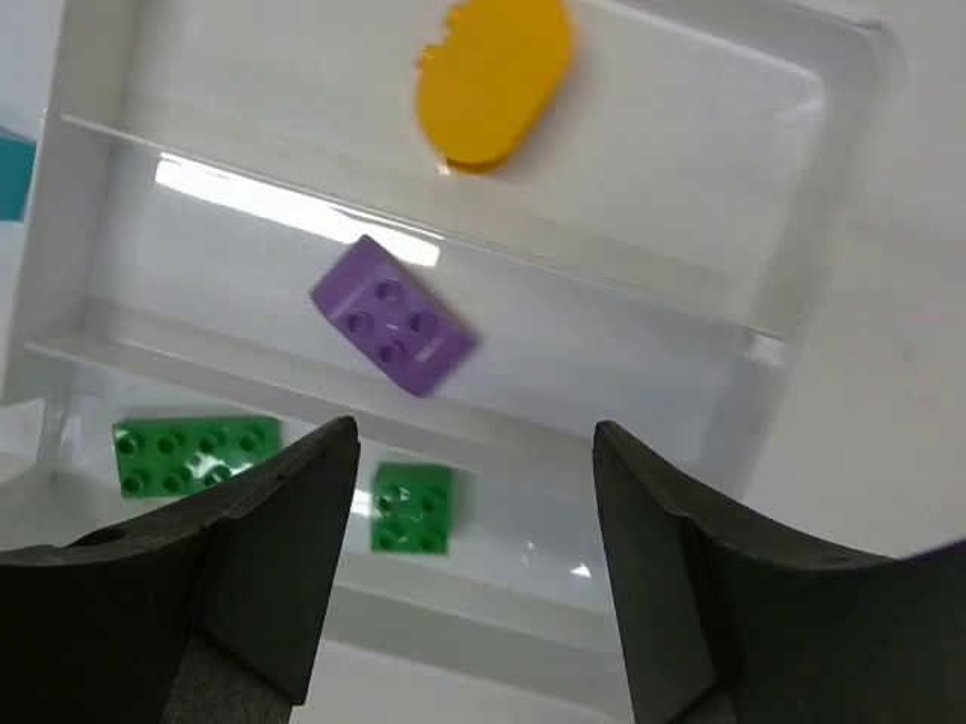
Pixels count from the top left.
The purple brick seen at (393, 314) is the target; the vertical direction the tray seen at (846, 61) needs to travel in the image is down.
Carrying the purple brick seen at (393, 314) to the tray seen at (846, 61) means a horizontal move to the right in the frame.
